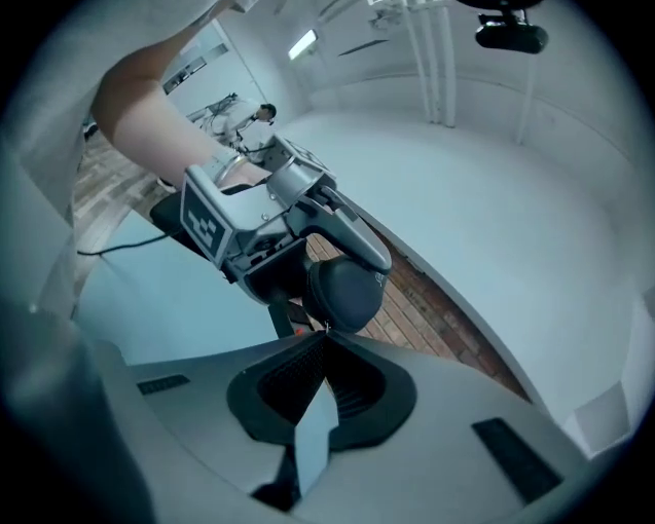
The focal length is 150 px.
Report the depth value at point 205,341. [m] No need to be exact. 0.34
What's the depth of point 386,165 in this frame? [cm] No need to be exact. 100
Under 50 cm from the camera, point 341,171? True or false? False
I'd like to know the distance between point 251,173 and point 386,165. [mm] 1205
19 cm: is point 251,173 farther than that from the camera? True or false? False
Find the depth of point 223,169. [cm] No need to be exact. 10
